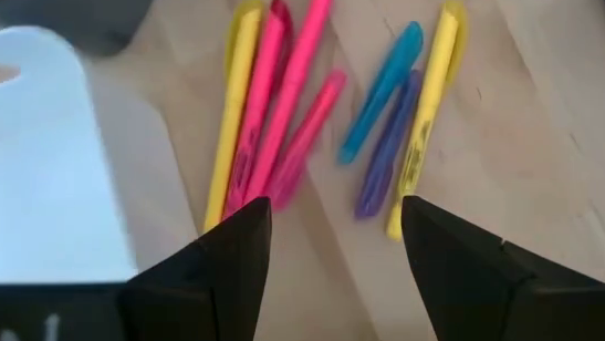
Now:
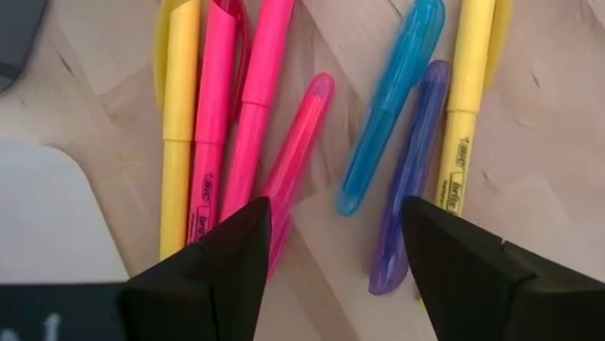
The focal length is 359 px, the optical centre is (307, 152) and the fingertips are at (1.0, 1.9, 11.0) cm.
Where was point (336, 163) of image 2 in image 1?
[340, 130]
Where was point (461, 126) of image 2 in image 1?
[426, 114]
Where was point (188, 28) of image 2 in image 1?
[251, 29]
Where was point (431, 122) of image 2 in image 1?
[407, 109]
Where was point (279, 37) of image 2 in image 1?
[312, 42]
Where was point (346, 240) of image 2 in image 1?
[341, 183]
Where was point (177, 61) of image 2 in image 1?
[241, 50]
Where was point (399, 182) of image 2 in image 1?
[382, 145]
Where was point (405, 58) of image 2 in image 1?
[394, 65]
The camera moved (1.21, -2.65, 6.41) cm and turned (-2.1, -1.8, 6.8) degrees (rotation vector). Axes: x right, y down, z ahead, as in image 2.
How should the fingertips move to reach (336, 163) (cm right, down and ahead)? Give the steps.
Match in image 1: (340, 130)
Lens distortion: small
Corrected for the turn = (340, 130) rotated by (2.1, 1.8, -6.8) degrees = (348, 112)
Disparity in y = 112 - 163 = -51 px
Pixels from centre = 112 - 152 = -40 px
Depth = (focal length · move down - pixels from centre · move ahead) / disparity = (359 · (-2.65) - (-40) · 6.41) / (-51) = (-951.35 - (-256.4)) / (-51) = -694.95 / (-51) = 13.6 cm
Right of the camera = (x - centre x) · depth / focal length = (336 - 307) · 13.6 / 359 = 1.1 cm
Down from the camera = (y - centre y) · depth / focal length = (163 - 152) · 13.6 / 359 = 0.4 cm
From the fingertips = (right, down, depth) - fingertips = (1.1, 0.4, 13.6) - (1.0, 1.9, 11.0) = (0.1, -1.5, 2.6) cm
Between the fingers? no
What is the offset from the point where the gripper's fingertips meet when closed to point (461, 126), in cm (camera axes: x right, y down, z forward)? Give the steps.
Match in image 1: (426, 114)
Lens distortion: small
Corrected for the turn = (426, 114) rotated by (2.1, 1.8, -6.8) degrees = (433, 85)
Disparity in y = 85 - 126 = -41 px
Pixels from centre = 85 - 152 = -67 px
Depth = (focal length · move down - pixels from centre · move ahead) / disparity = (359 · (-2.65) - (-67) · 6.41) / (-41) = (-951.35 - (-429.47)) / (-41) = -521.88 / (-41) = 12.7 cm
Right of the camera = (x - centre x) · depth / focal length = (461 - 307) · 12.7 / 359 = 5.4 cm
Down from the camera = (y - centre y) · depth / focal length = (126 - 152) · 12.7 / 359 = -0.9 cm
From the fingertips = (right, down, depth) - fingertips = (5.4, -0.9, 12.7) - (1.0, 1.9, 11.0) = (4.4, -2.8, 1.7) cm
Between the fingers? no
